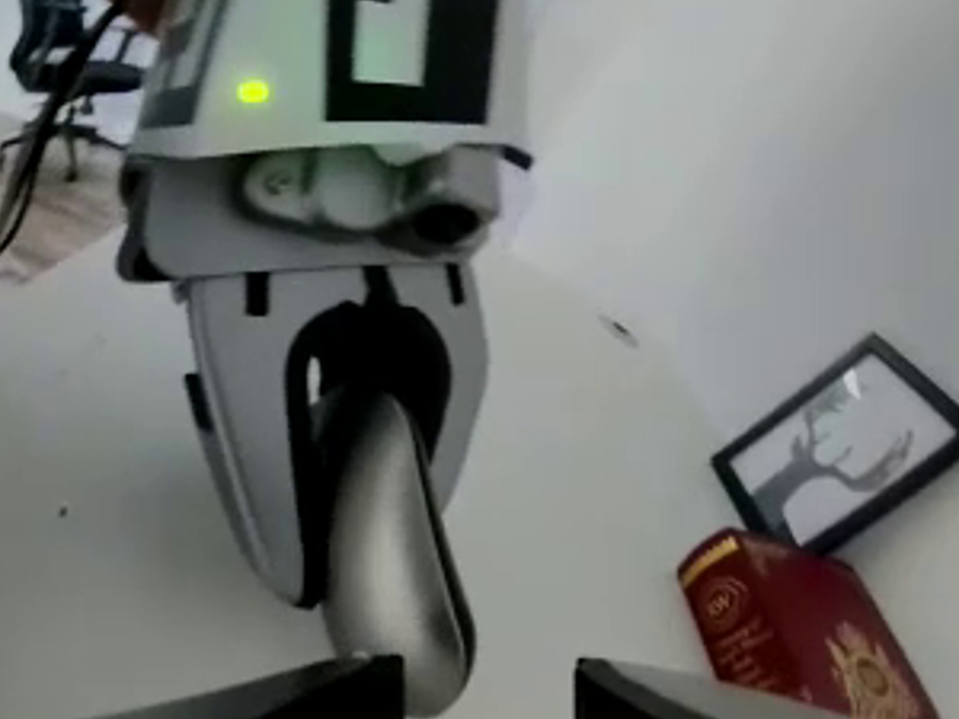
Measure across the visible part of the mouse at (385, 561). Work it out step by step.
Real span ~ 3.6 cm
Opposite edges: (328, 577), (449, 544)
Span in the image = sqrt((449 - 328)**2 + (577 - 544)**2) = 125 px
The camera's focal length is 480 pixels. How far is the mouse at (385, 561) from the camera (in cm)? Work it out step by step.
Distance from the camera = focal length * real span / span in the image = 480 * 3.6 / 125 = 13.8 cm
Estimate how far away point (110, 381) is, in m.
0.19
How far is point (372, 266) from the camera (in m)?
0.14
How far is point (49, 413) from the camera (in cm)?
15.9
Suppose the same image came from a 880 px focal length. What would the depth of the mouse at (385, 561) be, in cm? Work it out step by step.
Distance from the camera = focal length * real span / span in the image = 880 * 3.6 / 125 = 25.3 cm
